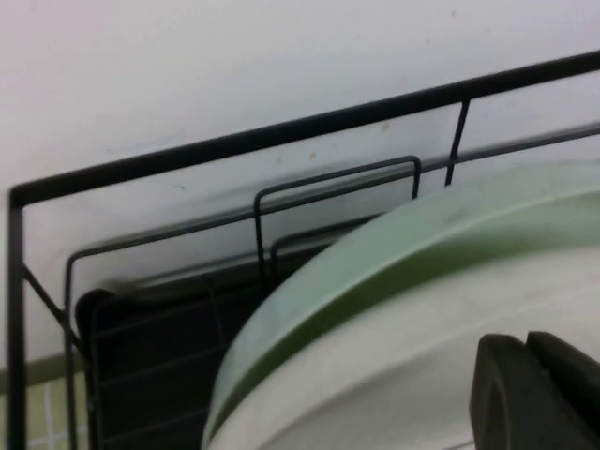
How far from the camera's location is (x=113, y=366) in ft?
1.089

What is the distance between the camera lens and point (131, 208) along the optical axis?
12.18 inches

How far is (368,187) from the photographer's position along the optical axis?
34.4 cm

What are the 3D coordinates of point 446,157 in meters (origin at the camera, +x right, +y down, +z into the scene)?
(0.093, -0.046, 0.351)

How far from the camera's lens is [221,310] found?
1.175 ft

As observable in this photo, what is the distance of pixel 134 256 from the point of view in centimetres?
34.4

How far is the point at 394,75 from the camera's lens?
28.0 centimetres

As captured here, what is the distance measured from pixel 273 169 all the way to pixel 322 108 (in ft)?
0.166

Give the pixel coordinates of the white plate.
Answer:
(375, 376)

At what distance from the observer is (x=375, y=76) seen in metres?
0.276

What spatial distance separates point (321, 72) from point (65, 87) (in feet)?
0.366

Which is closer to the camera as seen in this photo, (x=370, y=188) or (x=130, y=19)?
(x=130, y=19)

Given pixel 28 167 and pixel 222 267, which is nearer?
pixel 28 167

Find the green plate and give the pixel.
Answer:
[394,254]

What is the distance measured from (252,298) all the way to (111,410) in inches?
4.10

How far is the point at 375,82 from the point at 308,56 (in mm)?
41

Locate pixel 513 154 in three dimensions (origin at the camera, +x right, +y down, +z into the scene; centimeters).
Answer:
(13.8, -5.0, 36.3)

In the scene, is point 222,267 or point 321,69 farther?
point 222,267

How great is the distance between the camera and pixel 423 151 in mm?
341
